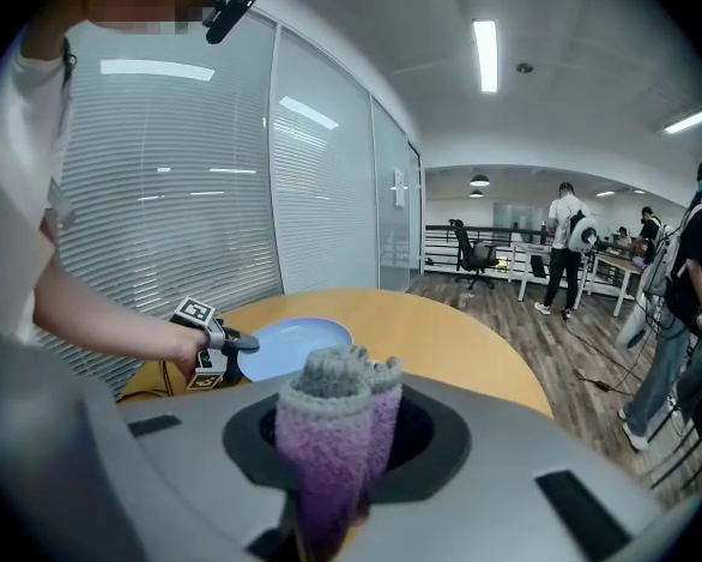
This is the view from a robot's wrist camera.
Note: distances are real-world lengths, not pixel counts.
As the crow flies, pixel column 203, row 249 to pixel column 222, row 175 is 12.4 in.
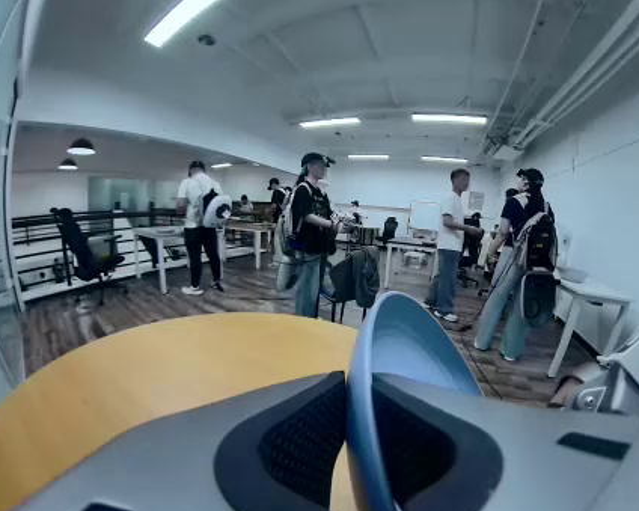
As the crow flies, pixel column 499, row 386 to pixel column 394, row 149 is 239.4 in.
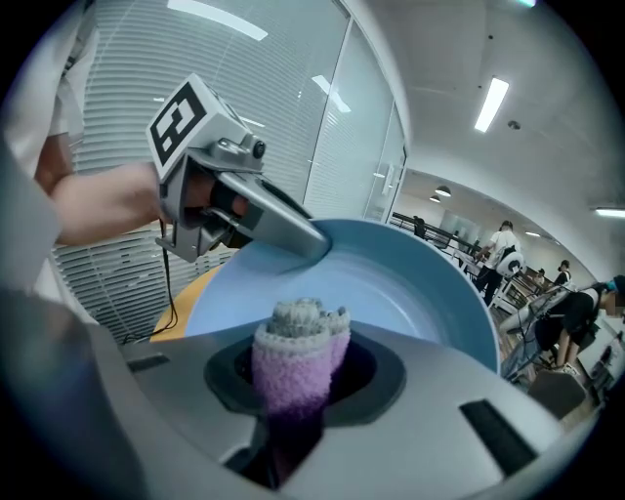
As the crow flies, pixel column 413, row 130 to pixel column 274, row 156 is 144.6 in.
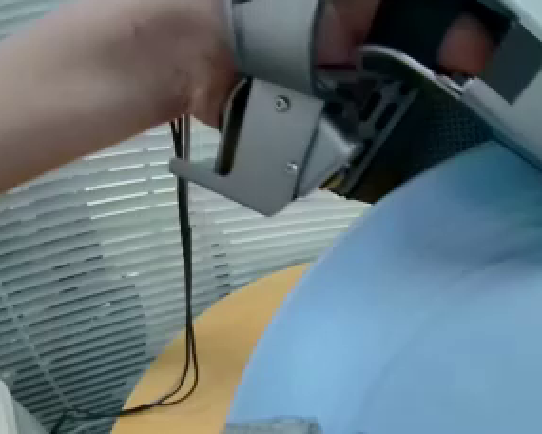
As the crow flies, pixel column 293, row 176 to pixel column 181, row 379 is 12.8 in.
